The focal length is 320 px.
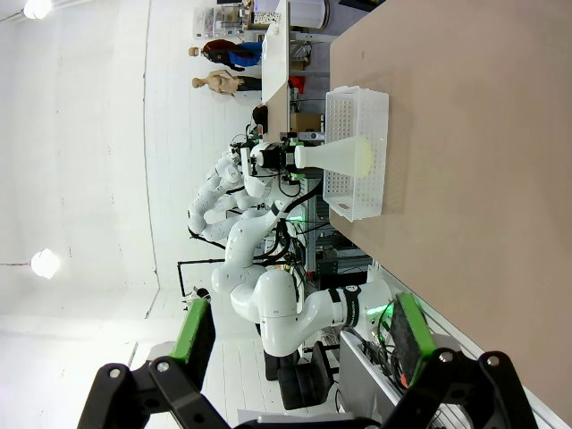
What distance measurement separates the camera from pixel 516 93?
12.19 inches

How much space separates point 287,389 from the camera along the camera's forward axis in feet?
8.706

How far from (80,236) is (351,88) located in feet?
17.764

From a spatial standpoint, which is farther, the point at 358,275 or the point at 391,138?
the point at 358,275

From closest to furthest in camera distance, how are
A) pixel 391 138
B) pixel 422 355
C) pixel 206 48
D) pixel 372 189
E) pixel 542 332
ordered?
pixel 422 355 → pixel 542 332 → pixel 391 138 → pixel 372 189 → pixel 206 48

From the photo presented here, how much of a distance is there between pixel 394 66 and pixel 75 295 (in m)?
5.827

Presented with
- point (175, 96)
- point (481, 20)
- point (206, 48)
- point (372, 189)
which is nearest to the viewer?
point (481, 20)

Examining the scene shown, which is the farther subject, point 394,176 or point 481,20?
point 394,176

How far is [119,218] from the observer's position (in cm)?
474.4

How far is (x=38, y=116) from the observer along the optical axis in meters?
4.039

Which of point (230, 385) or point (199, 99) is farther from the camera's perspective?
point (199, 99)

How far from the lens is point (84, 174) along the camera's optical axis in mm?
4456

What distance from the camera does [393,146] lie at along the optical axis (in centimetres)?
63.2

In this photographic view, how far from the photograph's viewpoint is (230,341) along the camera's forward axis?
390.3cm

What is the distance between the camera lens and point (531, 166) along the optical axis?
0.305 meters

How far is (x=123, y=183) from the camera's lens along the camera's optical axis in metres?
4.636

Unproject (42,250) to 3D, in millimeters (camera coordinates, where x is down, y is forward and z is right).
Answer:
(538, 4537, -4315)

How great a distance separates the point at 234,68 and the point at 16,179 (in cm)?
420.5

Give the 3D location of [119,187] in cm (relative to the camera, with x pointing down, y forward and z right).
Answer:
(-51.8, 463.4, -265.6)

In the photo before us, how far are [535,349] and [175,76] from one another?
5.168m

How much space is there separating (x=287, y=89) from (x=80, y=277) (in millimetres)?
5064

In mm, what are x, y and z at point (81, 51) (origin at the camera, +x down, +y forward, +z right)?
(-2714, 3959, -3313)

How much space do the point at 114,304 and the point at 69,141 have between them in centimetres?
272.0
